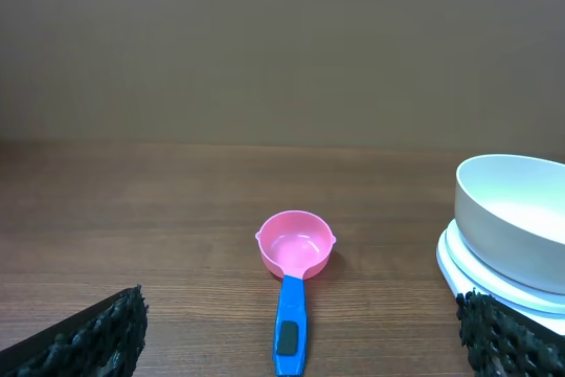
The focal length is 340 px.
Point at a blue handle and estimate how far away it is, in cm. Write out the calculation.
Location: (291, 315)
Endpoints: (276, 325), (306, 327)
Size in the image = √((306 - 276)² + (327 - 325)²) = 30 px
True size ≈ 2.4 cm
Distance = focal length × true size / size in the image = 340 × 2.4 / 30 = 27.2 cm
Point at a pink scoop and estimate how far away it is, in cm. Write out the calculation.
Location: (295, 237)
Endpoints: (269, 218), (321, 270)
Size in the image = √((321 - 269)² + (270 - 218)²) = 74 px
True size ≈ 7.6 cm
Distance = focal length × true size / size in the image = 340 × 7.6 / 74 = 34.9 cm
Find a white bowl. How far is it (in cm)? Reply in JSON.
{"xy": [551, 220], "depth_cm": 35.7}
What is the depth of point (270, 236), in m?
0.35
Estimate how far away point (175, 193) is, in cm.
46.3
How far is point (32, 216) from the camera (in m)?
0.40
